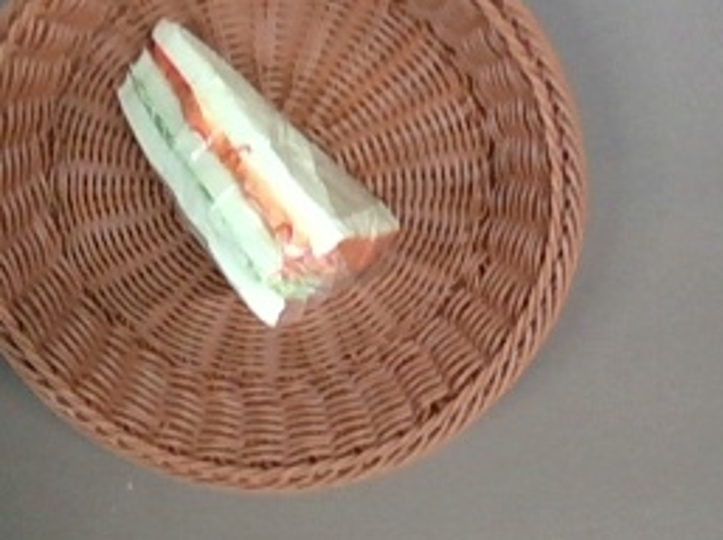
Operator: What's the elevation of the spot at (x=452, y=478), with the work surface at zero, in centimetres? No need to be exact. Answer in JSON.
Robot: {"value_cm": 0}
